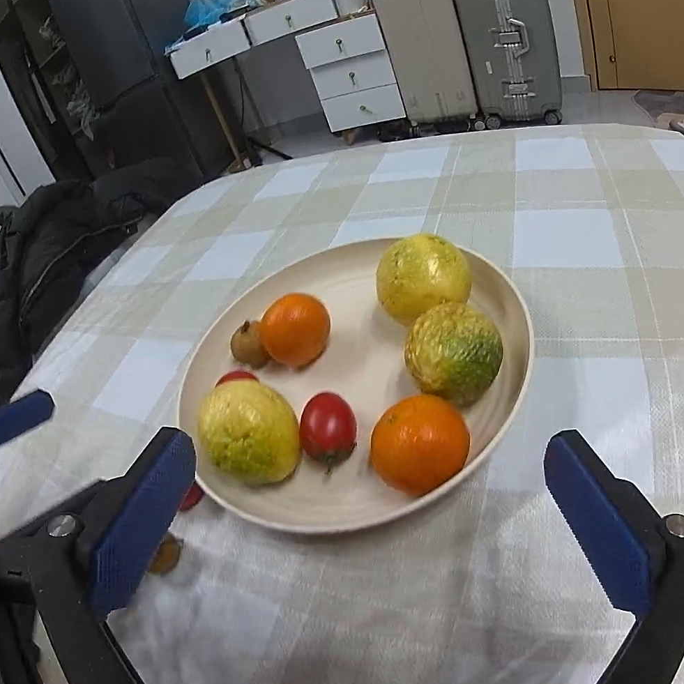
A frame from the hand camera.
Which of the two, the black coat at pixel [34, 270] or the yellow fruit at pixel [421, 273], is further from the camera?
Answer:
the black coat
What would you say the width of the large orange at pixel [421, 440] is? (Unit: cm)
Answer:
4.1 centimetres
Next, the distance between the large orange at pixel [421, 440] and the yellow fruit at pixel [421, 273]. (Unit: cm)
Answer:
9.1 centimetres
